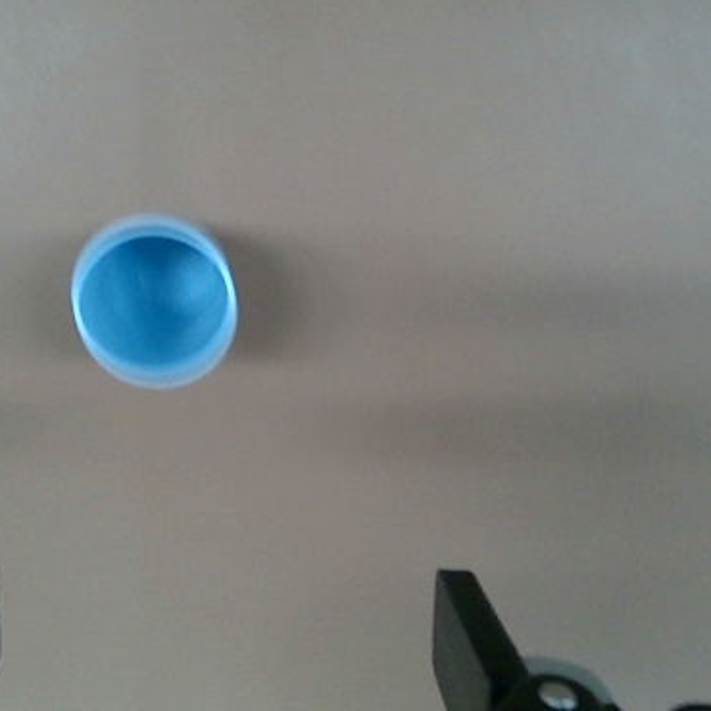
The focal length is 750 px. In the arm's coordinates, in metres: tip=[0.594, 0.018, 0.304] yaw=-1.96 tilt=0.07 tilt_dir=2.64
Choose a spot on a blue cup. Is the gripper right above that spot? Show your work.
Blue cup: pixel (154, 293)
Where the gripper would land: (253, 318)
Gap right in the picture ≈ -0.061 m
Gap up in the picture ≈ 0.017 m
Picture right, in the arm's axes = (cos(yaw), sin(yaw)) = (cos(-1.96), sin(-1.96)) = (-0.379, -0.925)
Picture up, in the arm's axes = (-sin(yaw), cos(yaw)) = (0.925, -0.379)
Move = gap right * picture right + gap up * picture up = -0.061 * (-0.379, -0.925) + 0.017 * (0.925, -0.379) = (0.039, 0.050) m
Goal = tip + move = (0.594, 0.018) + (0.039, 0.050) = (0.633, 0.068) m
Distance to move = sqrt(0.039^2 + 0.050^2) = 0.063 m
Lined up (within 0.02 m)? 0.063 >= 0.02, so no
